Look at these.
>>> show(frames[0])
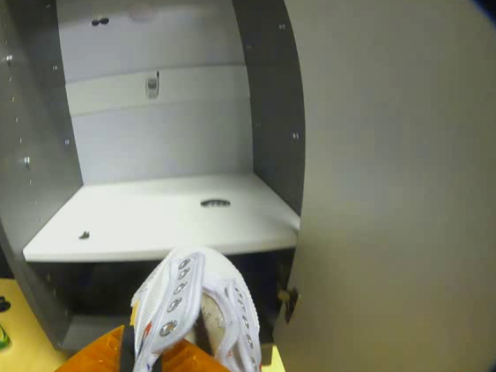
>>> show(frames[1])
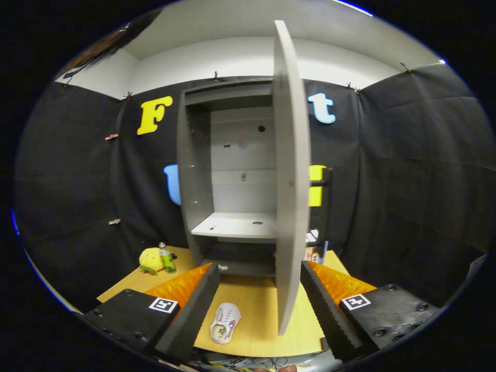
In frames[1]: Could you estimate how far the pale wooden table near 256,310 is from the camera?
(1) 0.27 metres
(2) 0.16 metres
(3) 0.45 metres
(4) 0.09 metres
3
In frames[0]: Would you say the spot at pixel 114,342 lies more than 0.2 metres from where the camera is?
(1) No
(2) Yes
1
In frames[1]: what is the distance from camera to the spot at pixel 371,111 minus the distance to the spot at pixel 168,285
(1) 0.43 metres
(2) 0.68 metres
2
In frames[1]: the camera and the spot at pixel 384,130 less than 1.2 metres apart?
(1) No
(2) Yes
2
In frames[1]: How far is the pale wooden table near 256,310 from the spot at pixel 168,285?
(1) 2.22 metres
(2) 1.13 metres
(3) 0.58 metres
3
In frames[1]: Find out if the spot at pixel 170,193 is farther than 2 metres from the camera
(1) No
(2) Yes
1
